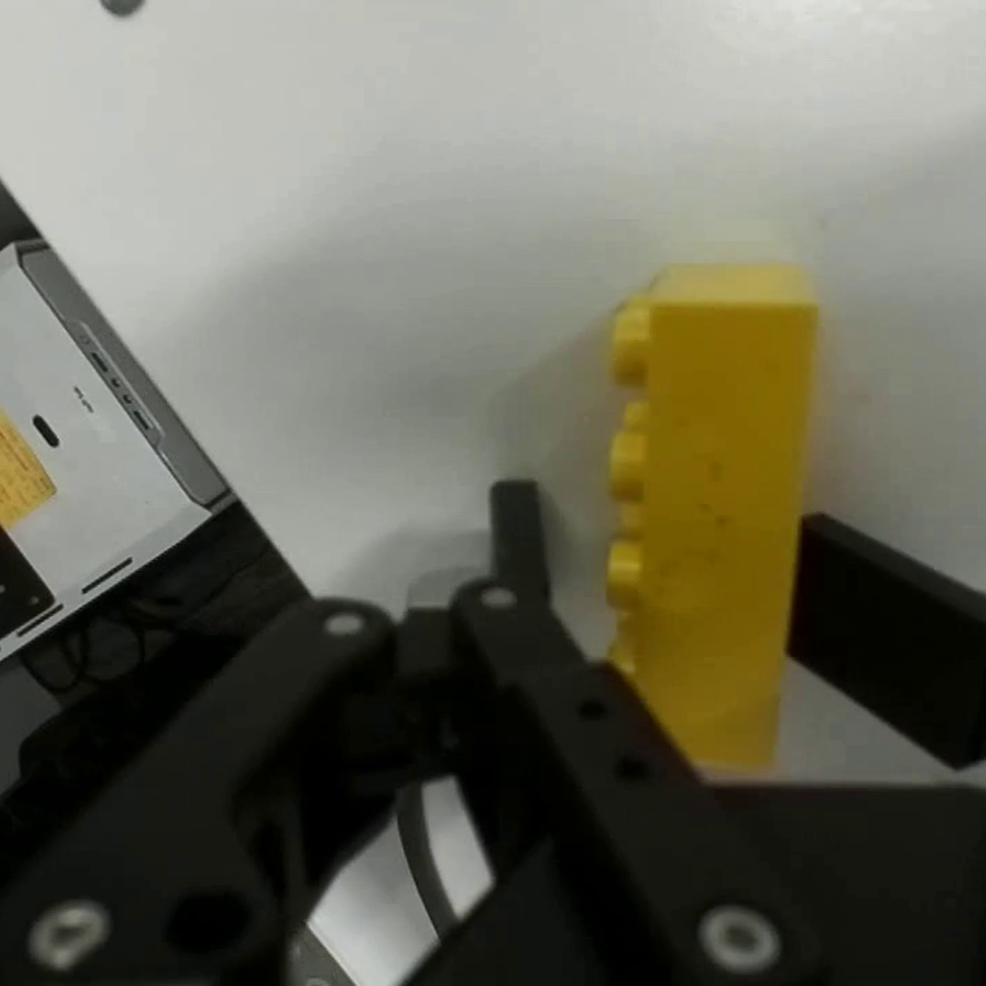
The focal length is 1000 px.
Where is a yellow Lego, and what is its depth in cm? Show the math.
Pixel: (733, 508)
Opposite edges: (616, 509), (799, 523)
Span in pixels = √((799 - 616)² + (523 - 509)²) = 184 px
Physical span ≈ 2.5 cm
Distance = focal length × physical span / span in pixels = 1000 × 2.5 / 184 = 13.6 cm
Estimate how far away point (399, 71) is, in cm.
14.9
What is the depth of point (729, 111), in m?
0.14
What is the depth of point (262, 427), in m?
0.18
